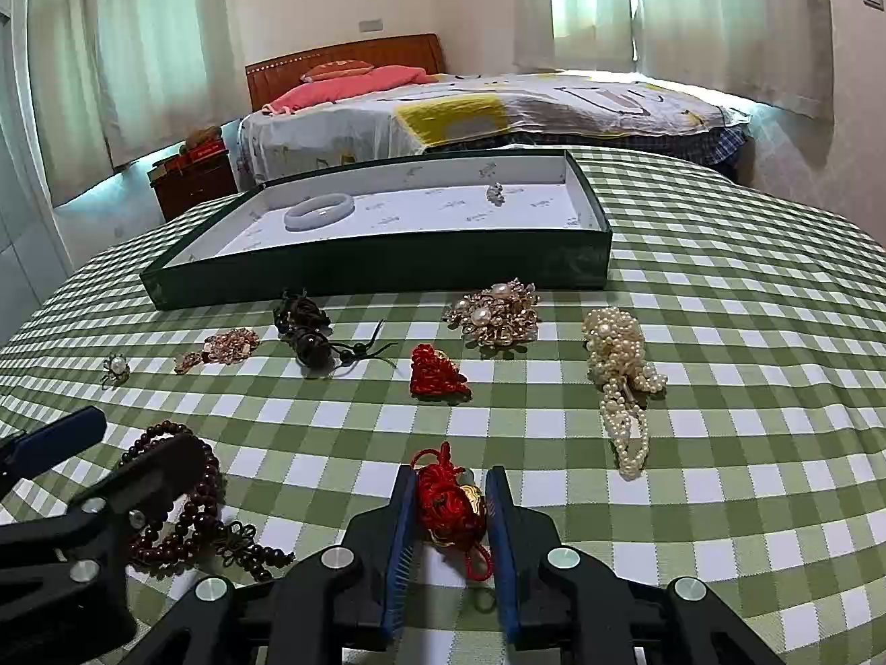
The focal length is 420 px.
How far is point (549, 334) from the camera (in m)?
0.192
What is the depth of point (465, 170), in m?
0.369
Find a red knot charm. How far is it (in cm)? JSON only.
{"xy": [452, 505], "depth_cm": 11.0}
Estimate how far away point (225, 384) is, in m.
0.192
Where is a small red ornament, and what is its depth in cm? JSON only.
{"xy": [439, 373], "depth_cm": 16.5}
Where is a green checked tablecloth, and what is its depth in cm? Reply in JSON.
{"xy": [754, 494], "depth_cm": 11.4}
